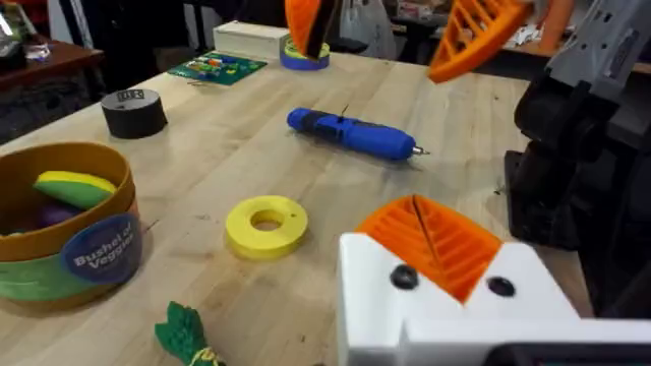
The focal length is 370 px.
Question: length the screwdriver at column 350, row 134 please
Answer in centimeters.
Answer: about 22.7cm

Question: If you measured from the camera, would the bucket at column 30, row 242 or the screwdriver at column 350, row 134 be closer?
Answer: the bucket

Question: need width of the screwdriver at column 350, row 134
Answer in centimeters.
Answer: about 4.5cm

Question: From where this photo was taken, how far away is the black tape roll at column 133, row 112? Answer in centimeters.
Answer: about 55.2cm

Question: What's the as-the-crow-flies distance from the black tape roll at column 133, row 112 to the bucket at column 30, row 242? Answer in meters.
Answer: about 0.334m

